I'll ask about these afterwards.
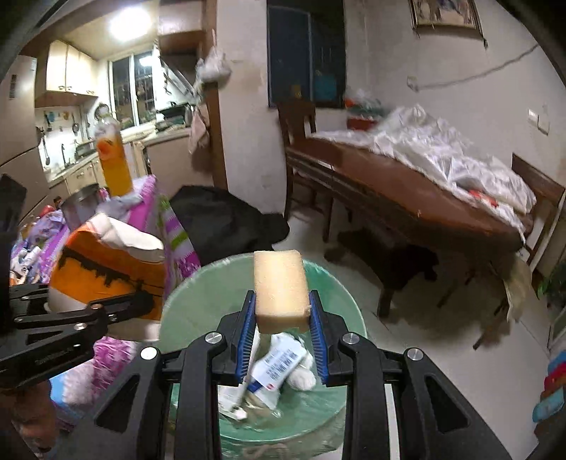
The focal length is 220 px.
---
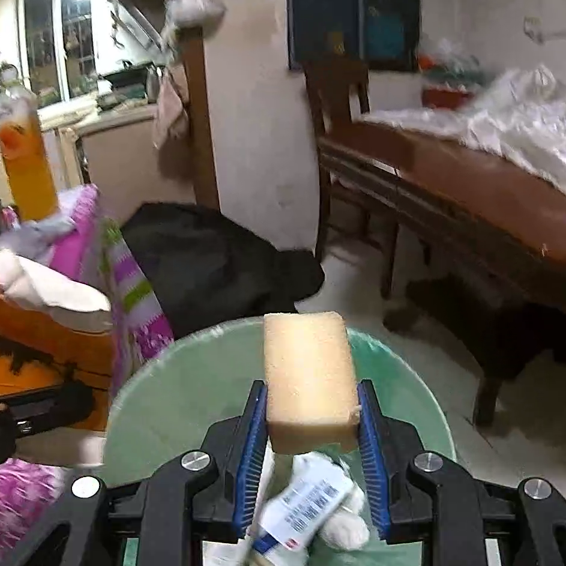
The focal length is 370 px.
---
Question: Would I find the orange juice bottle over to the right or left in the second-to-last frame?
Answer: left

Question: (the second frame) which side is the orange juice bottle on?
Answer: left

